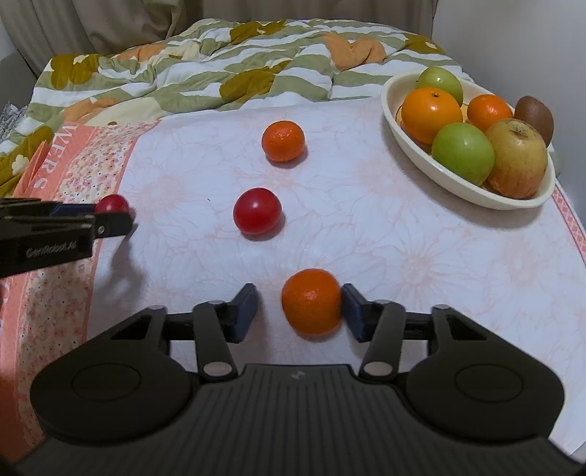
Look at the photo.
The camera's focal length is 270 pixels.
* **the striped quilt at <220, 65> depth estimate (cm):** 70.8
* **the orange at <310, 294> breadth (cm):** 3.0
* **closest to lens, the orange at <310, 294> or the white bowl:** orange
